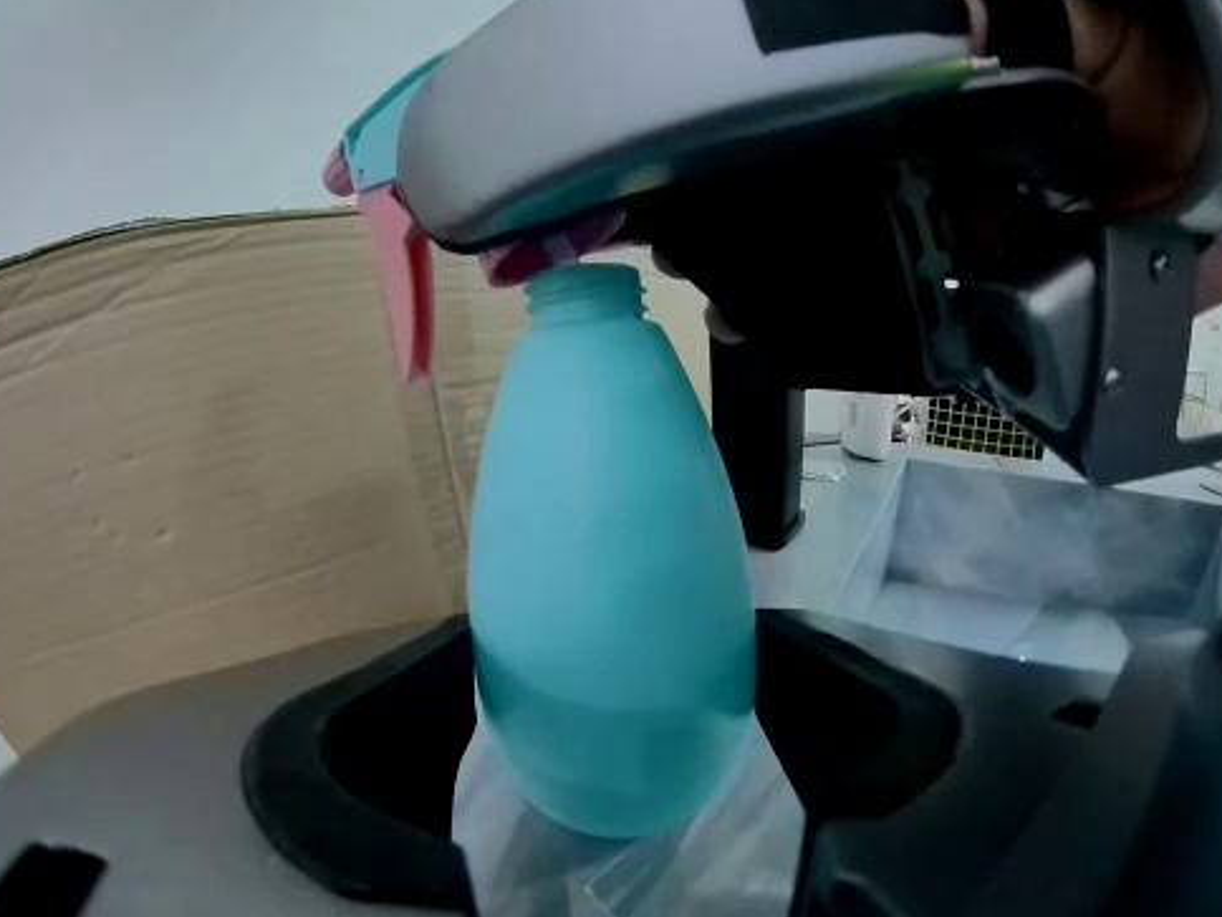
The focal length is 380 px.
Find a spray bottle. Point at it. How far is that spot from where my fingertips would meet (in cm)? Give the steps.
Where the fingertips would meet: pixel (641, 605), depth ≈ 11.0 cm
Spray bottle: pixel (609, 620), depth ≈ 5.9 cm
Forward = object depth − fingertip depth = 5.9 − 11.0 = -5.1 cm
Right of the fingertips ≈ -0.9 cm
Down from the fingertips ≈ -2.2 cm
Total distance = √(forward² + right² + down²) = √((-5.1)² + (-0.9)² + (-2.2)²) = 5.6 cm
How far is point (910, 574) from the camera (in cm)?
34.3
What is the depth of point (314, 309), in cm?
13.9
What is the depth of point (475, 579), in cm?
7.0
